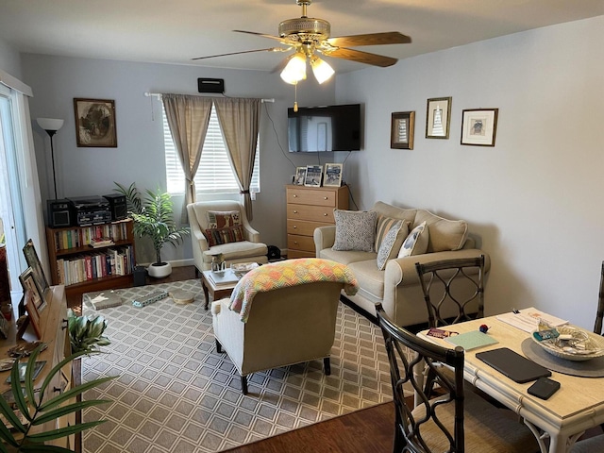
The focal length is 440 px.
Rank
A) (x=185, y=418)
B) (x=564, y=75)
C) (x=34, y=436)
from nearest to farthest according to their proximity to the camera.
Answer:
(x=34, y=436) < (x=185, y=418) < (x=564, y=75)

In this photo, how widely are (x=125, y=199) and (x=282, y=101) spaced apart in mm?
2494

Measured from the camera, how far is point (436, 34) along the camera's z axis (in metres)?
3.72

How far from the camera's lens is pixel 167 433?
8.52ft

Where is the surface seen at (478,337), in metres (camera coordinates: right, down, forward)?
(0.84, 0.53, 2.10)

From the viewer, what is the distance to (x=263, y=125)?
238 inches

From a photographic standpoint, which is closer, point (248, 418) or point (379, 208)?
point (248, 418)

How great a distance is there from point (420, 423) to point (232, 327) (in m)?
1.53

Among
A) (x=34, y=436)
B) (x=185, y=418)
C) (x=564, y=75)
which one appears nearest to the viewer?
(x=34, y=436)

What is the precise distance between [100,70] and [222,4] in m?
2.92

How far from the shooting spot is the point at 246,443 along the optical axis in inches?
99.0

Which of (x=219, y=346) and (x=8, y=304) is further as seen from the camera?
(x=219, y=346)

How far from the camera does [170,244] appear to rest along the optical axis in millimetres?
5789

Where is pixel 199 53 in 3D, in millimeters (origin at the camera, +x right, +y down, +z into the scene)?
(-1060, -1792, 4562)

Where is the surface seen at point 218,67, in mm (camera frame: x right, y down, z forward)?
(-1066, -2029, 5625)

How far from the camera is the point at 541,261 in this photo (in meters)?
3.60

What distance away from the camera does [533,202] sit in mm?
3617

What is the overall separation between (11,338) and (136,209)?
3.50m

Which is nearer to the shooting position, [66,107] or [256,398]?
[256,398]

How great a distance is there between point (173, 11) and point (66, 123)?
272 cm

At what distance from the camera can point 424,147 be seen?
4770 mm

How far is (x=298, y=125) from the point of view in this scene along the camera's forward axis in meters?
5.95

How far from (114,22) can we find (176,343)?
8.49 ft
